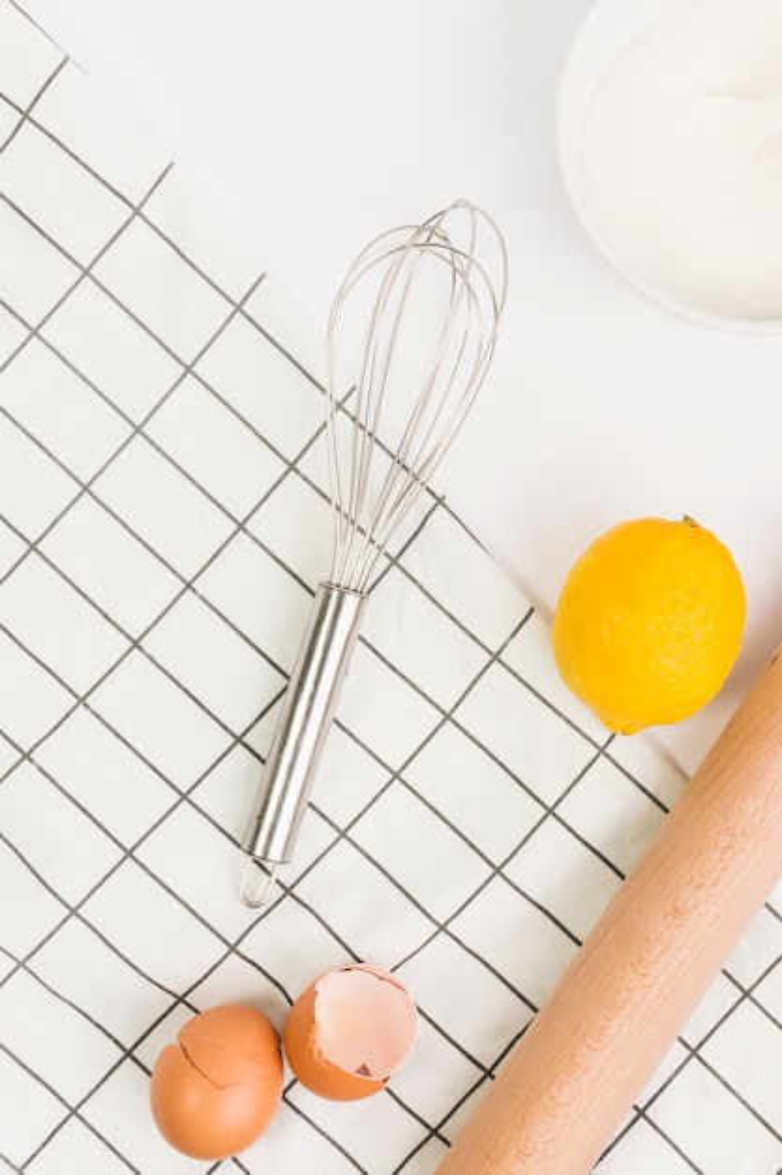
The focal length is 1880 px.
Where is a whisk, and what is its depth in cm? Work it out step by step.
Position in the image: (375, 466)
Edge pixels: (252, 905), (460, 201)
Size in pixels = sqrt((460 - 252)^2 + (905 - 201)^2) = 734 px
True size: about 25.7 cm
Depth = focal length * true size / size in pixels = 1880 * 25.7 / 734 = 65.8 cm
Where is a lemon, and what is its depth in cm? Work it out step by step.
Position in the image: (649, 622)
Edge pixels: (606, 725), (691, 518)
Size in pixels = sqrt((691 - 606)^2 + (725 - 518)^2) = 224 px
True size: about 7.2 cm
Depth = focal length * true size / size in pixels = 1880 * 7.2 / 224 = 60.4 cm
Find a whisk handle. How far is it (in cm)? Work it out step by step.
Position in the image: (304, 723)
Edge pixels: (263, 860), (344, 588)
Size in pixels = sqrt((344 - 263)^2 + (860 - 588)^2) = 284 px
True size: about 9.7 cm
Depth = focal length * true size / size in pixels = 1880 * 9.7 / 284 = 64.2 cm
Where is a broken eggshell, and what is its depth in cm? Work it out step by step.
Position in the image: (218, 1082)
Edge pixels: (184, 1153), (252, 1008)
Size in pixels = sqrt((252 - 184)^2 + (1153 - 1008)^2) = 160 px
True size: about 5.3 cm
Depth = focal length * true size / size in pixels = 1880 * 5.3 / 160 = 62.3 cm
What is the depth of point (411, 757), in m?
0.658
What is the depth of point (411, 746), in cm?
65.8
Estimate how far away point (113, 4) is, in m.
0.657
